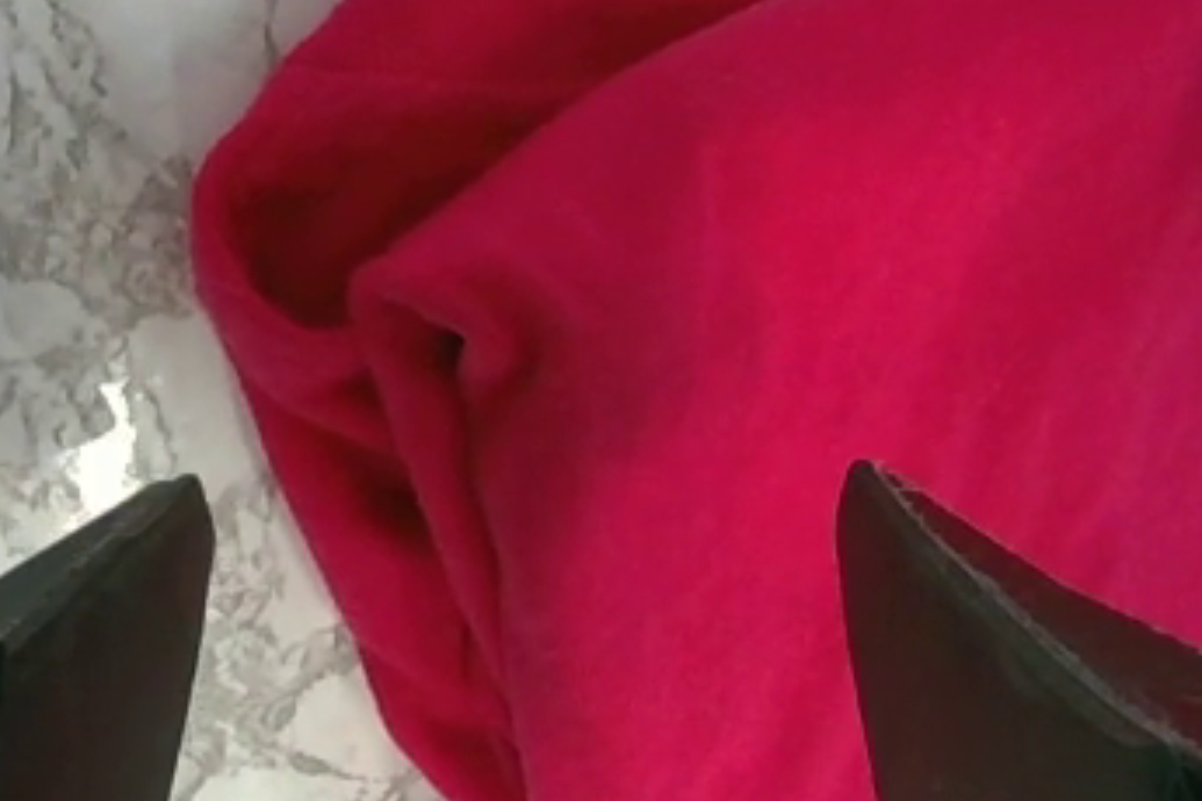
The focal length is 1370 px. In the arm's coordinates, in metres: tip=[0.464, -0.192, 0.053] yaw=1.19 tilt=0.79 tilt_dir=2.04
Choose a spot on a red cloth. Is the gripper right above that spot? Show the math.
Red cloth: pixel (587, 255)
Spot straight below the gripper: (504, 502)
Offset right in the picture ≈ 0.009 m
Offset up in the picture ≈ 0.027 m
Picture right, in the arm's axes = (cos(yaw), sin(yaw)) = (cos(1.19), sin(1.19)) = (0.372, 0.928)
Picture up, in the arm's axes = (-sin(yaw), cos(yaw)) = (-0.928, 0.372)
Move = offset right · picture right + offset up · picture up = 0.009 · (0.372, 0.928) + 0.027 · (-0.928, 0.372) = (-0.022, 0.018) m
New position = tip + move = (0.464, -0.192) + (-0.022, 0.018) = (0.442, -0.174) m
Distance to move = √((-0.022)² + 0.018²) = 0.028 m
Lined up (within 0.02 m)? 0.028 ≥ 0.02, so no
